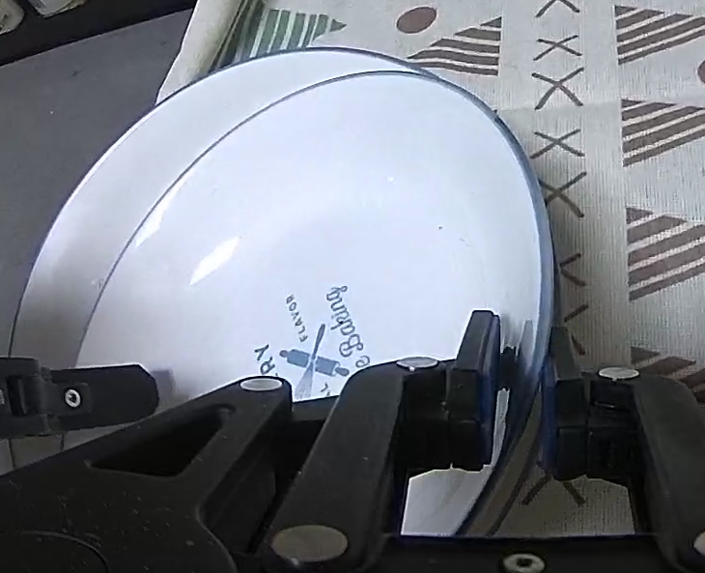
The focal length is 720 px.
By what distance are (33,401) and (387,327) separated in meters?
0.10

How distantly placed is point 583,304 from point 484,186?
67mm

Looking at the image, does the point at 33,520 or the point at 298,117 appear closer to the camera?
the point at 33,520

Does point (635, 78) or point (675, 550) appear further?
point (635, 78)

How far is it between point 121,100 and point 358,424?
33.3 centimetres

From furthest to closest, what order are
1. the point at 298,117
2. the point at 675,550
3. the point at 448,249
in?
the point at 298,117 → the point at 448,249 → the point at 675,550

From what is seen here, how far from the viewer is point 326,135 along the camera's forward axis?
0.708 feet

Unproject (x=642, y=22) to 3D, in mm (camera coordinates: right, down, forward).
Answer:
(112, -103, 251)

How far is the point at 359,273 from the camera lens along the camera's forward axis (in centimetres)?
21.1

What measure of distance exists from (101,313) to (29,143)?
0.21 m

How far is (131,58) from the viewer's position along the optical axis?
15.13 inches

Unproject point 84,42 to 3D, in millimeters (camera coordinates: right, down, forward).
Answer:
(-175, -143, 415)

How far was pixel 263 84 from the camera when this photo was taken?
221mm

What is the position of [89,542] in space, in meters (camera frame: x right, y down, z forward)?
(-0.026, 0.024, 0.062)

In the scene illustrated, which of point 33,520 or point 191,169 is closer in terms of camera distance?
point 33,520

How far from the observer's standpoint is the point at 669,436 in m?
0.08

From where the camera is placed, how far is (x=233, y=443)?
8.3cm

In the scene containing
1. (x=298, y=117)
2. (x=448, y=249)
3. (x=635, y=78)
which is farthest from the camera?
(x=635, y=78)

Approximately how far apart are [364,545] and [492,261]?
0.12 m

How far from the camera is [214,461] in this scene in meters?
0.08

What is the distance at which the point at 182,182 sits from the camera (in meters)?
0.24

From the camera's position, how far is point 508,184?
16.7cm

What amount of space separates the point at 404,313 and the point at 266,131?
7.5 centimetres
